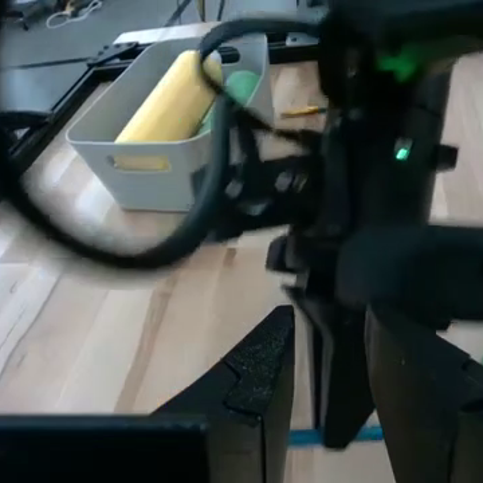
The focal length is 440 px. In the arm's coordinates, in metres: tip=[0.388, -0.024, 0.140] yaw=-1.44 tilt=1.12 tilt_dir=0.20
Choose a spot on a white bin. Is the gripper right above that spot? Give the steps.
White bin: at (144, 189)
Where the gripper would land: below the picture
Error right in the picture ≈ -0.159 m
Error up in the picture ≈ 0.237 m
Picture right, in the arm's axes = (cos(yaw), sin(yaw)) = (cos(-1.44), sin(-1.44)) = (0.130, -0.991)
Picture up, in the arm's axes = (-sin(yaw), cos(yaw)) = (0.991, 0.130)
Move = error right × picture right + error up × picture up = -0.159 × (0.130, -0.991) + 0.237 × (0.991, 0.130) = (0.214, 0.188) m
New position = tip + move = (0.388, -0.024) + (0.214, 0.188) = (0.602, 0.164) m
Length of the move = √(0.214² + 0.188²) = 0.285 m
Lined up (within 0.02 m)? 0.285 ≥ 0.02, so no
